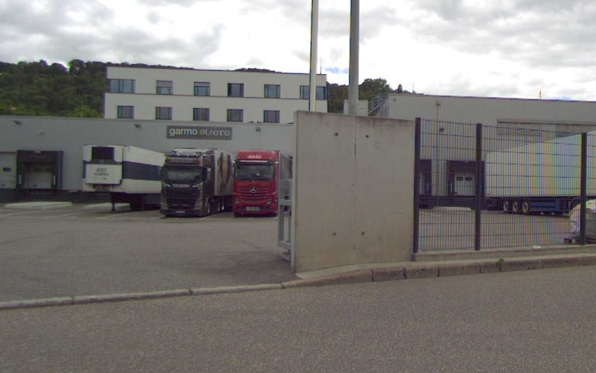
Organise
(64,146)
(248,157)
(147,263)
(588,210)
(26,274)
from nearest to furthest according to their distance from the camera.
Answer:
(26,274)
(147,263)
(588,210)
(248,157)
(64,146)

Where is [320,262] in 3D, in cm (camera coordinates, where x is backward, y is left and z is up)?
(-756, -35, -106)

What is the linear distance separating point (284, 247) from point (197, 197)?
2350 centimetres

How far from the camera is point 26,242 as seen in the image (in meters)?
10.2

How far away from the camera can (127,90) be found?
79.0 meters

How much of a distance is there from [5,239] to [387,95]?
39818mm

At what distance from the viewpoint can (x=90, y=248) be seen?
9.26 metres

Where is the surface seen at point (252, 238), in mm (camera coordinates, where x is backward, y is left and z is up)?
(-11071, 900, -1031)

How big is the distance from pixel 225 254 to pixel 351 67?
351 cm

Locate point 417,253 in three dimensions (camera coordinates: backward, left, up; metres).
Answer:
(-8.03, -1.90, -1.02)

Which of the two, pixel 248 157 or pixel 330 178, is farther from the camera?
pixel 248 157

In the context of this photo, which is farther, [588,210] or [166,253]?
[588,210]

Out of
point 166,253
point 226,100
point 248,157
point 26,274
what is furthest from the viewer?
point 226,100

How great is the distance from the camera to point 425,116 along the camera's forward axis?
46.9 meters

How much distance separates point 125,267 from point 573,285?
6.17 m

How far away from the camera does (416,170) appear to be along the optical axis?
26.3 feet

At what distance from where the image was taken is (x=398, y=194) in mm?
7929

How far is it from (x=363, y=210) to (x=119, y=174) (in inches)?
1141

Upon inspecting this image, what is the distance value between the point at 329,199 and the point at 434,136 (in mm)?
41455

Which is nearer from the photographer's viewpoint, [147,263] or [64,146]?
[147,263]

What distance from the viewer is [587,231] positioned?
10.0 meters

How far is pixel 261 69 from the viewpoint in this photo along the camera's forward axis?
77959mm

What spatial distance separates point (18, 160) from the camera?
48319mm
